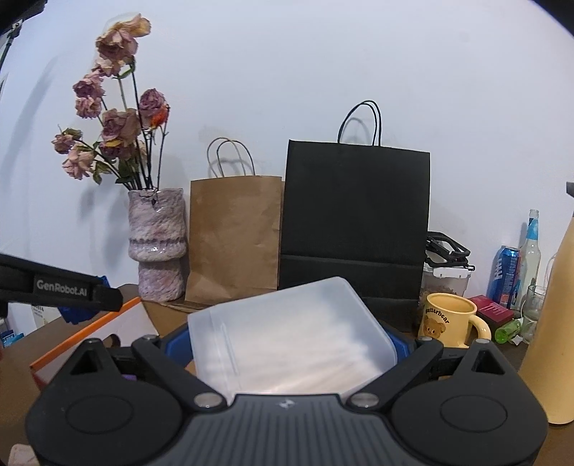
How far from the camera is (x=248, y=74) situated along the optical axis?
48.8cm

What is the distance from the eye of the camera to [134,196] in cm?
45.6

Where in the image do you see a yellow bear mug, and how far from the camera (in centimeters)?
(448, 319), 35.1 centimeters

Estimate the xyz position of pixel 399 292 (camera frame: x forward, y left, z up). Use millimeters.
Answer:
(433, -192, -58)

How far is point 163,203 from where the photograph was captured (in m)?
0.47

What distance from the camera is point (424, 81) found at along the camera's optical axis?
43.6cm

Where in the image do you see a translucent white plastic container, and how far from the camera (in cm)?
(287, 337), 10.3 cm

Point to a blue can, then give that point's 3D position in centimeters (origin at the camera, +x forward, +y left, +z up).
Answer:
(506, 276), at (45.5, -49.5, -4.0)

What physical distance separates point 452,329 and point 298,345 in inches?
14.28

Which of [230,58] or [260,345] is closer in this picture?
[260,345]

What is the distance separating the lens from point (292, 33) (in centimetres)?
44.9

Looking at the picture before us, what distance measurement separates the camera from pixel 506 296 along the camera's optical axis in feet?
1.50

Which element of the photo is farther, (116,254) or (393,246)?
(116,254)

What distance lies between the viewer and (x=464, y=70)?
406 millimetres

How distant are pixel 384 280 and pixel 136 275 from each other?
2.011ft

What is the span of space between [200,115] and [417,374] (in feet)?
2.08

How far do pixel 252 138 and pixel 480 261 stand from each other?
59.2cm

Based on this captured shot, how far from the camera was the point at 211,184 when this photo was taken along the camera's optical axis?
20.30 inches

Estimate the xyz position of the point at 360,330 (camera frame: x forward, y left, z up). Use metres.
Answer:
(0.104, -0.030, -0.029)

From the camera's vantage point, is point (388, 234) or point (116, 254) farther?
point (116, 254)
